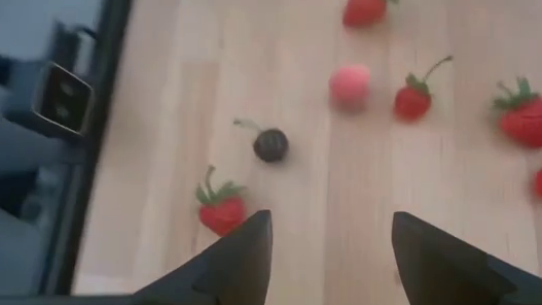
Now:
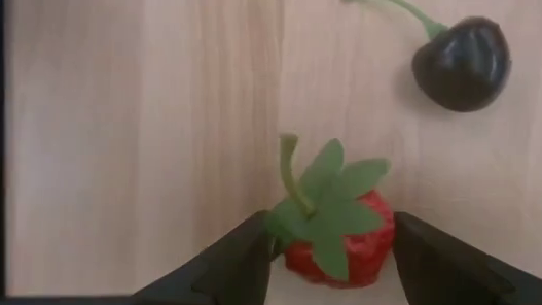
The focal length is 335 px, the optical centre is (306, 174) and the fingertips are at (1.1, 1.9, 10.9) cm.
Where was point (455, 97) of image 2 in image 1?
[267, 156]
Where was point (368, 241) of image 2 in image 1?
[232, 202]
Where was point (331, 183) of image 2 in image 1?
[226, 190]
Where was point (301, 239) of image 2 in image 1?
[209, 203]
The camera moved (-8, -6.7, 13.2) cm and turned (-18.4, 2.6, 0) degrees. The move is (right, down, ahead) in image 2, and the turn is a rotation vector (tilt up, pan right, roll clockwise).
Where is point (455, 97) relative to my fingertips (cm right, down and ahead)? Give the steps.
Match in image 1: (267, 156)
Lens distortion: small
Without the rotation = (267, 156) rotated by (18.4, -2.6, 0) degrees = (248, 42)
Parallax in x = 248 - 455 = -207 px
Pixels from centre = 248 - 306 = -58 px
Depth = (focal length * move right - pixels from centre * move ahead) / parallax = (335 * (-8) - (-58) * 13.2) / (-207) = (-2680 - (-765.6)) / (-207) = -1914.4 / (-207) = 9.2 cm
Right of the camera = (x - centre x) * depth / focal length = (455 - 306) * 9.2 / 335 = 4.1 cm
Down from the camera = (y - centre y) * depth / focal length = (97 - 174) * 9.2 / 335 = -2.1 cm
From the fingertips = (right, down, depth) - fingertips = (4.1, -2.1, 9.2) - (1.1, 1.9, 10.9) = (3.0, -4.0, -1.7) cm
Between the fingers? no
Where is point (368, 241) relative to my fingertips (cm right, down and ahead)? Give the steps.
Match in image 1: (232, 202)
Lens distortion: small
Without the rotation = (232, 202) rotated by (18.4, -2.6, 0) degrees = (214, 92)
Parallax in x = 214 - 368 = -154 px
Pixels from centre = 214 - 306 = -92 px
Depth = (focal length * move right - pixels from centre * move ahead) / parallax = (335 * (-8) - (-92) * 13.2) / (-154) = (-2680 - (-1214.4)) / (-154) = -1465.6 / (-154) = 9.5 cm
Right of the camera = (x - centre x) * depth / focal length = (368 - 306) * 9.5 / 335 = 1.8 cm
Down from the camera = (y - centre y) * depth / focal length = (241 - 174) * 9.5 / 335 = 1.9 cm
From the fingertips = (right, down, depth) - fingertips = (1.8, 1.9, 9.5) - (1.1, 1.9, 10.9) = (0.7, 0.0, -1.4) cm
Between the fingers? yes
